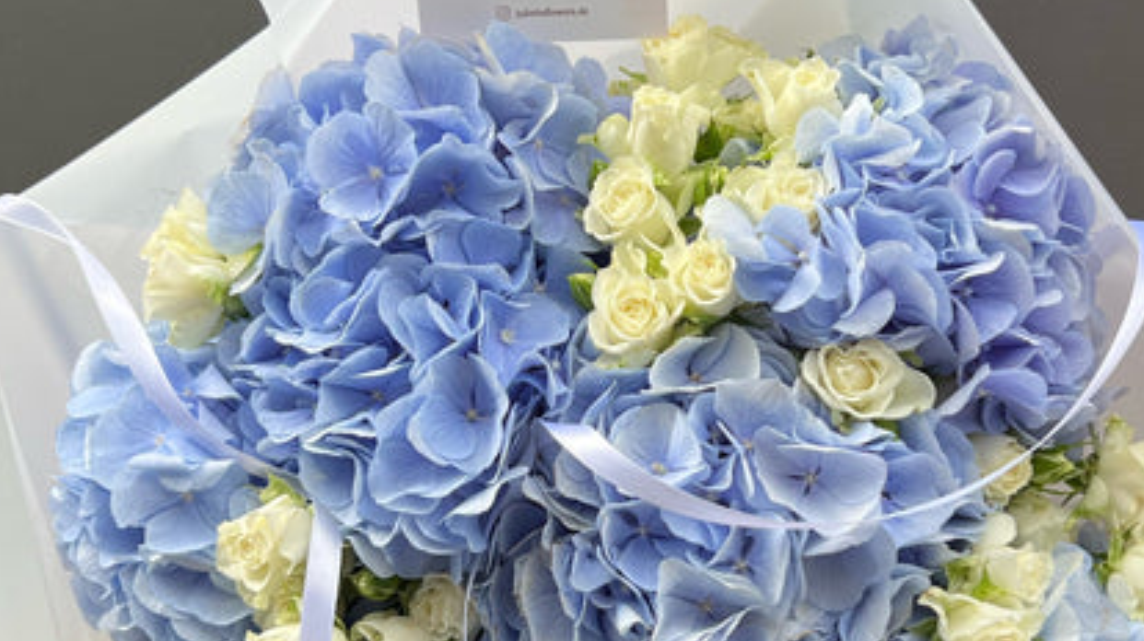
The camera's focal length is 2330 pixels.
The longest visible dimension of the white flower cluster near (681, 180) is 11.5 centimetres.
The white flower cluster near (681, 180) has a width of 7.6 centimetres.
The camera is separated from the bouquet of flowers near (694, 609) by 72.9 centimetres.
